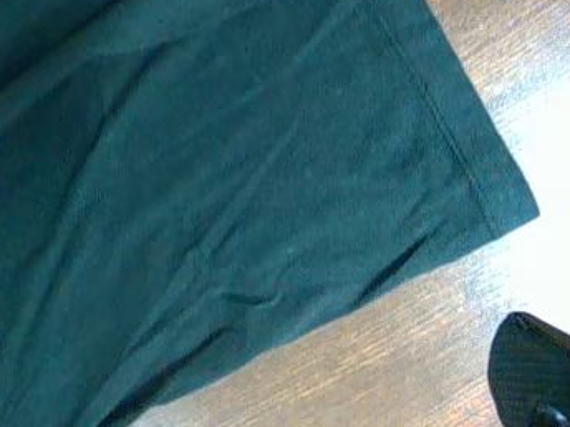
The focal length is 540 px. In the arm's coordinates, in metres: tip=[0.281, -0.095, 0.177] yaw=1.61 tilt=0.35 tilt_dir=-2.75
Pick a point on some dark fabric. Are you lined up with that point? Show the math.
Dark fabric: pixel (103, 119)
Where the gripper would land: (287, 170)
Offset right in the image ≈ -0.099 m
Offset up in the image ≈ 0.025 m
Image right, in the arm's axes = (cos(yaw), sin(yaw)) = (cos(1.61), sin(1.61)) = (-0.039, 0.999)
Image up, in the arm's axes = (-sin(yaw), cos(yaw)) = (-0.999, -0.039)
Move = offset right × image right + offset up × image up = -0.099 × (-0.039, 0.999) + 0.025 × (-0.999, -0.039) = (-0.021, -0.100) m
Goal = tip + move = (0.281, -0.095) + (-0.021, -0.100) = (0.260, -0.195) m
Length of the move = √((-0.021)² + (-0.100)²) = 0.102 m
Lined up (within 0.02 m)? 0.102 ≥ 0.02, so no
